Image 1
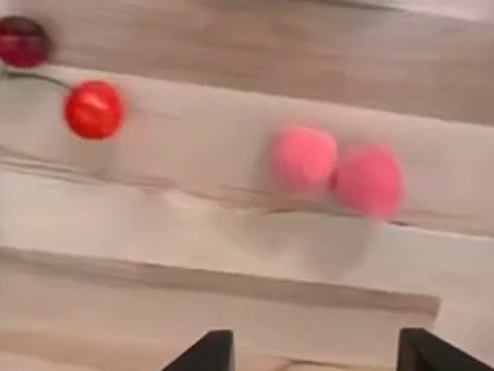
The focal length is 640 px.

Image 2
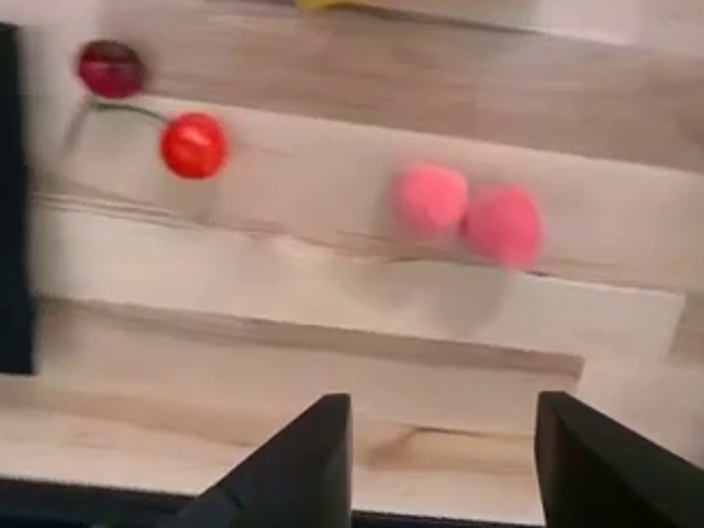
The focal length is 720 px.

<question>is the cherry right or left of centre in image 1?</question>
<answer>left</answer>
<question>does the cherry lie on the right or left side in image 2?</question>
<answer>left</answer>
